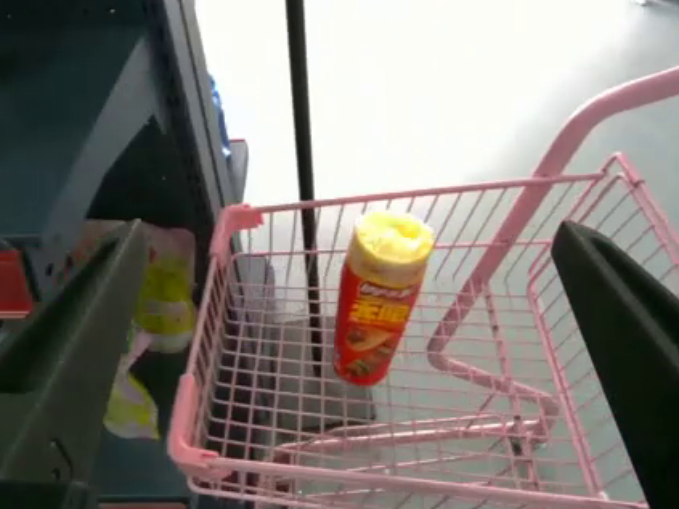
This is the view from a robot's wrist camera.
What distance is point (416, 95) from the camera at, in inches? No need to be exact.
Roughly 82 inches.

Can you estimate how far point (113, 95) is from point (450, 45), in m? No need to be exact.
Just about 2.21 metres.

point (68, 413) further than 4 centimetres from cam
Yes.

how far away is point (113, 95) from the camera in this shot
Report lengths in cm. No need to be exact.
That's 37 centimetres.

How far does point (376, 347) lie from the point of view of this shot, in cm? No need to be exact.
Point (376, 347) sits about 51 centimetres away.

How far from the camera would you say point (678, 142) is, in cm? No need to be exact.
Somewhere near 182 centimetres.

